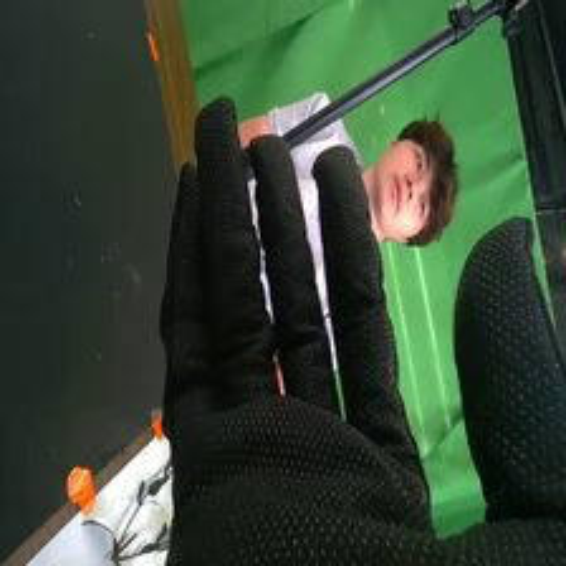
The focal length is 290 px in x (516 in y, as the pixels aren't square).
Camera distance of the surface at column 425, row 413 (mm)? 1380 mm.
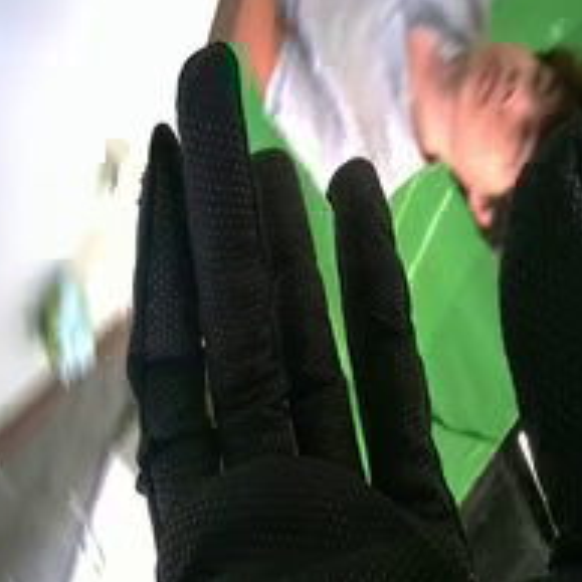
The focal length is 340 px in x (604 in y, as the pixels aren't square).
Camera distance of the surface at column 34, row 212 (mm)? 220 mm.
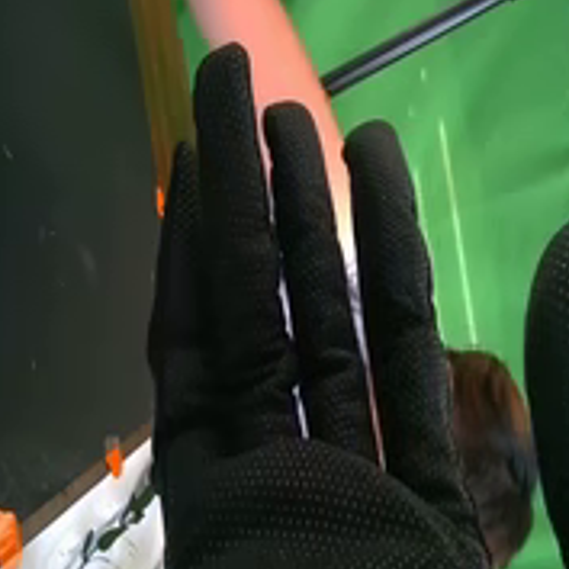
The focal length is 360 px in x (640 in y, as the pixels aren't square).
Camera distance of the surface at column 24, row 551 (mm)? 205 mm.
